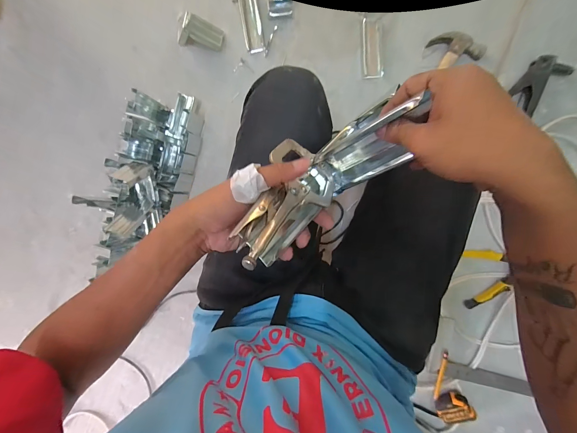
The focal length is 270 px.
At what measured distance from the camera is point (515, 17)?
23.14 inches

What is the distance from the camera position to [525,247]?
20.2cm

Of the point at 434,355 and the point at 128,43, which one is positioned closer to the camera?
the point at 434,355

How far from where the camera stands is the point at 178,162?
71.5 cm

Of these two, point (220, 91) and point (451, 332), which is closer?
point (451, 332)

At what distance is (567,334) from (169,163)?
2.524ft

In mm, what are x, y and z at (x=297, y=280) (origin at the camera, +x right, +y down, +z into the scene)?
(13, 95, 406)

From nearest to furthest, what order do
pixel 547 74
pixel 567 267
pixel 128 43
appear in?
pixel 567 267 → pixel 547 74 → pixel 128 43

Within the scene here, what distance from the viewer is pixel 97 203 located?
653 millimetres

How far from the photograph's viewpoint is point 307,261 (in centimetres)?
41.1

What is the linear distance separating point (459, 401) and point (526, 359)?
55.2 centimetres

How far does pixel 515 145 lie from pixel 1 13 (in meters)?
1.222

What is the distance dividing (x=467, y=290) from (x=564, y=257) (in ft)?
1.857

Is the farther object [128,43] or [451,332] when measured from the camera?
[128,43]

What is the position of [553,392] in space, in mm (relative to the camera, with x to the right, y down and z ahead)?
(217, 144, 224)

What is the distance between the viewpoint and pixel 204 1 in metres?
0.736

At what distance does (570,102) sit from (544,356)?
2.179 feet

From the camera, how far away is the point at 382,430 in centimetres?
23.5

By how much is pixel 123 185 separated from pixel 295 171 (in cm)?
56.0

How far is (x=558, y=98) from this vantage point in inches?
23.50

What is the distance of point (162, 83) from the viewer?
77.1cm

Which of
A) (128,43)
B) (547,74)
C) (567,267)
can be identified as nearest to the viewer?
(567,267)

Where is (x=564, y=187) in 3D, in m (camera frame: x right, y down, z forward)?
(0.168, -0.018, 0.165)
